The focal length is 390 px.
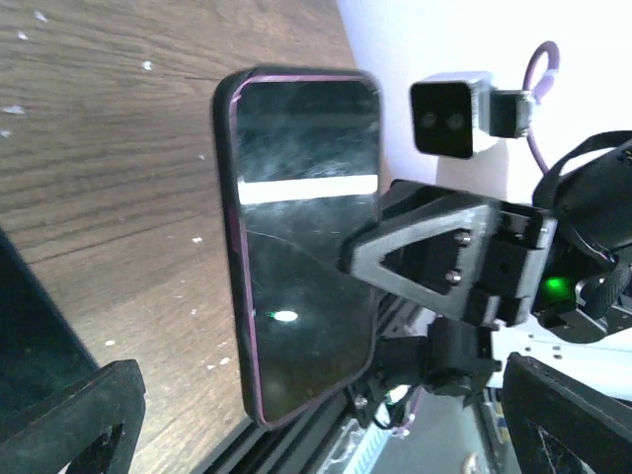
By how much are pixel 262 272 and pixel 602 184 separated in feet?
0.683

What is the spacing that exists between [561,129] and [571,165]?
0.434 m

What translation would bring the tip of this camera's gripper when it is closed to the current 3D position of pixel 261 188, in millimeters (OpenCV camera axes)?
(-22, -53, 43)

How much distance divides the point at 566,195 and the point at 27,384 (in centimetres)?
33.0

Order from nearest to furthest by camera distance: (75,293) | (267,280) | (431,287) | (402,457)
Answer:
1. (267,280)
2. (431,287)
3. (75,293)
4. (402,457)

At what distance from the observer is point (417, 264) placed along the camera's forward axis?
0.217 metres

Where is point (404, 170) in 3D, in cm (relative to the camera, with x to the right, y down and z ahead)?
(16.5, -13.7, 75.8)

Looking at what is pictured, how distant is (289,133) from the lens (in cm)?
13.9

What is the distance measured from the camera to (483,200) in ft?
0.636

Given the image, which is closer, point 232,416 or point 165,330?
point 165,330

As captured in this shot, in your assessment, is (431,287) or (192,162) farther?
(192,162)

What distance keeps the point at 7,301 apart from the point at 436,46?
0.705 meters

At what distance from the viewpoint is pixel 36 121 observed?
0.243 metres

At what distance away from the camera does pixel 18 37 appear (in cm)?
24.5

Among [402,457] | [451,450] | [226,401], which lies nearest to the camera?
[226,401]

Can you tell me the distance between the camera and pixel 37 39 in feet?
0.834

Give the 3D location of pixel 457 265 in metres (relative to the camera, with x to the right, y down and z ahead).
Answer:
(0.071, 0.013, 0.199)

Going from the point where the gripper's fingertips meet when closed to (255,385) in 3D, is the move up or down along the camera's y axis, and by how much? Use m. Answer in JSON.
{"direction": "down", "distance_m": 0.026}

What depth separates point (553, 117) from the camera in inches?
24.39

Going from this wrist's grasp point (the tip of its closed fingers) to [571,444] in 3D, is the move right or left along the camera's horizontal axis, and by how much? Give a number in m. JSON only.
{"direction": "right", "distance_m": 0.046}

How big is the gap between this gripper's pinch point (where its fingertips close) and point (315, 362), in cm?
8.8

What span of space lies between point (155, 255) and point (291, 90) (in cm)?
20.6

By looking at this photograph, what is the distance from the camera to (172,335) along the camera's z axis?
0.955 feet

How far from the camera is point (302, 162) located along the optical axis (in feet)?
0.479

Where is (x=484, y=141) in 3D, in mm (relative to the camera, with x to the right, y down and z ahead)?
(87, -52, 205)

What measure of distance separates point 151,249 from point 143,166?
0.216ft
